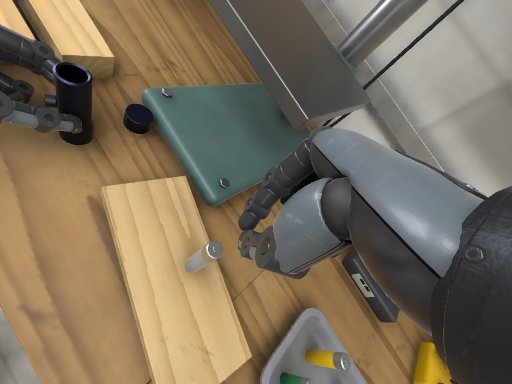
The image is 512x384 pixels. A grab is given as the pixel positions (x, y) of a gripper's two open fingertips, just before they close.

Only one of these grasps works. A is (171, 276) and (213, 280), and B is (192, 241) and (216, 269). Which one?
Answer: B

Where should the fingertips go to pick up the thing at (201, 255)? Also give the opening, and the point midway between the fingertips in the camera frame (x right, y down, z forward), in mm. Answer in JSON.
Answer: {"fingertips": [[194, 239], [211, 274]], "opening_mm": 41, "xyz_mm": [-56, 68, 241]}

